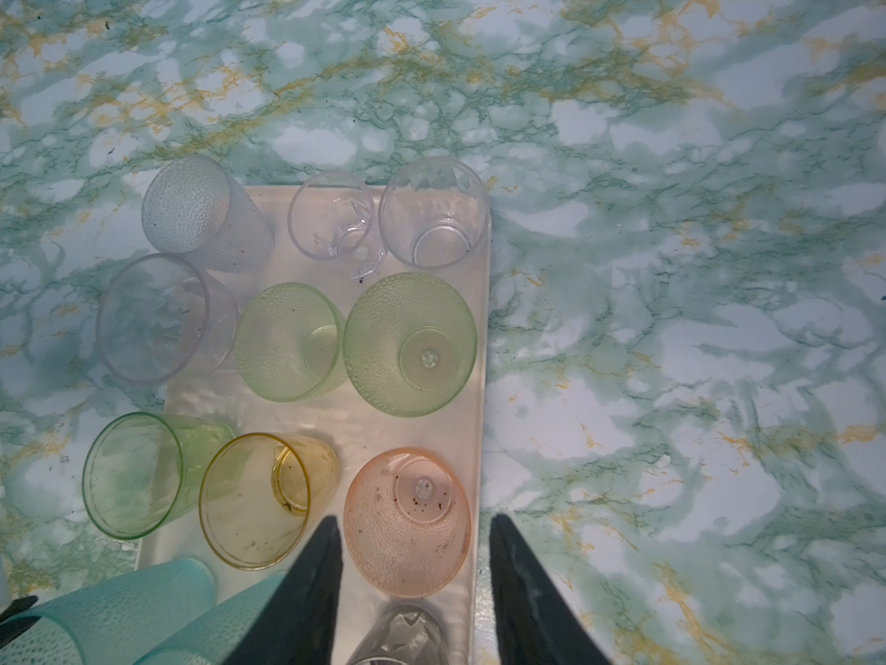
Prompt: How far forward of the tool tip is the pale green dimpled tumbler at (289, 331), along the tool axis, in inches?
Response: 6.1

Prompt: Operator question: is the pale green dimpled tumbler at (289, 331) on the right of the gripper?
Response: nope

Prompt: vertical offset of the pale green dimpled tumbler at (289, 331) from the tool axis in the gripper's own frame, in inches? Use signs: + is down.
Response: 1.1

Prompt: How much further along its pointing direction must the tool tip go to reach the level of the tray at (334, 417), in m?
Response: 0.182

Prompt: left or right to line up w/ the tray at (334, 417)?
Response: left

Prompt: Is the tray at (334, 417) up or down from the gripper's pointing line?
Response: down

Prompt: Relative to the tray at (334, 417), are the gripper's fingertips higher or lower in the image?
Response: lower

